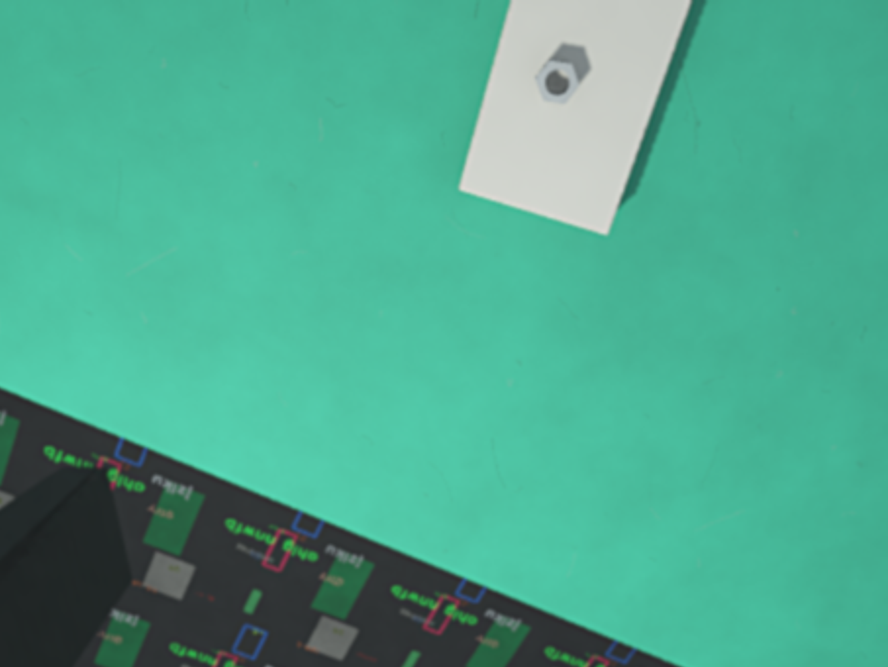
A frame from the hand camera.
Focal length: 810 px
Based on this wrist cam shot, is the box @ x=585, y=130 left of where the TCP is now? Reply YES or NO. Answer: NO.
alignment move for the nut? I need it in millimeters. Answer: Right by 19mm, up by 27mm.
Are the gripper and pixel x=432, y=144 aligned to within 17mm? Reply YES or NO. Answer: NO.
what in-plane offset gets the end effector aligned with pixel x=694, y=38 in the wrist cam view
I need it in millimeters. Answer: Right by 77mm, up by 46mm.
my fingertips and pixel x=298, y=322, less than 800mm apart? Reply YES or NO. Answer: YES.
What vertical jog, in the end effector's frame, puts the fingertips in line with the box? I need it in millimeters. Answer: Up by 10mm.
